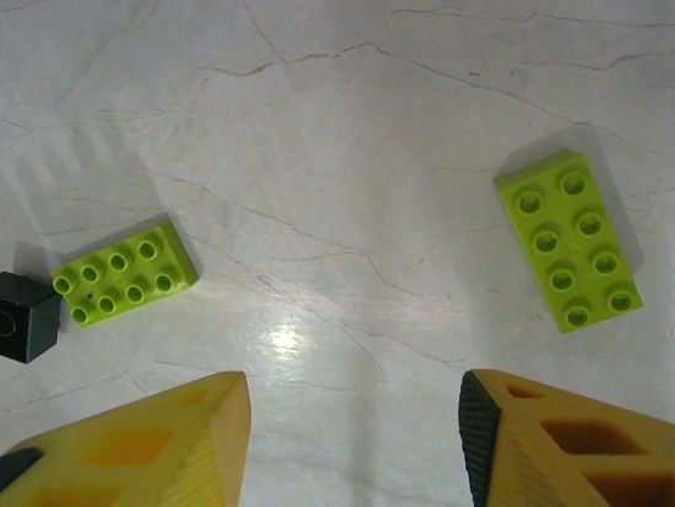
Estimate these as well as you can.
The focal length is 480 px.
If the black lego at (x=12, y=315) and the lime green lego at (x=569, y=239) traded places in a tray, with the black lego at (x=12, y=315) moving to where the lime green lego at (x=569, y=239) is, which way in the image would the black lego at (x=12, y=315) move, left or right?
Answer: right
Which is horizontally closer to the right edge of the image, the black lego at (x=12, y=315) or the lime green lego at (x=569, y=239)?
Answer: the lime green lego
